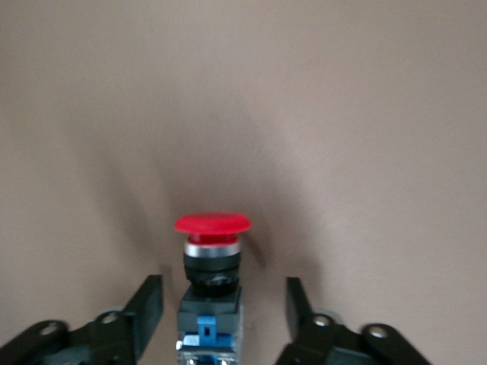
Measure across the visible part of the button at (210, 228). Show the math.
Actual size ≈ 3.6 cm
Endpoints: (175, 228), (249, 228)
Size in pixels = 249 − 175 = 74 px
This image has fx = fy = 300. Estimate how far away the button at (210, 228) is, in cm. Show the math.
Depth = focal length × actual size / size in pixels = 300 × 3.6 / 74 = 14.6 cm
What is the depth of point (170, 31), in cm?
17.7
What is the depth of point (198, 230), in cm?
13.9
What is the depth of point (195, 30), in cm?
17.6
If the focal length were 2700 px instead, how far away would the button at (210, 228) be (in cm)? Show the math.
Depth = focal length × actual size / size in pixels = 2700 × 3.6 / 74 = 131.4 cm
